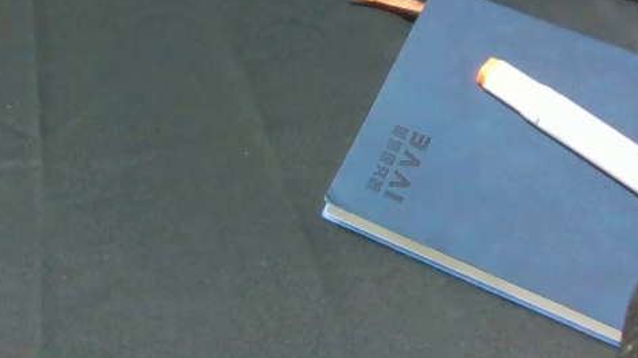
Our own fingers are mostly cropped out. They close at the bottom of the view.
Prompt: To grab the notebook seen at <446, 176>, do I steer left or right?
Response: Aligning the TCP with the notebook seen at <446, 176> requires a shift to the right.

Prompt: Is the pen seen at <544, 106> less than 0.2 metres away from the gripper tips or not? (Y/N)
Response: N.

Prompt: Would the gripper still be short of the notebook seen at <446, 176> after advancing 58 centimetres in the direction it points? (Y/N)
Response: N.

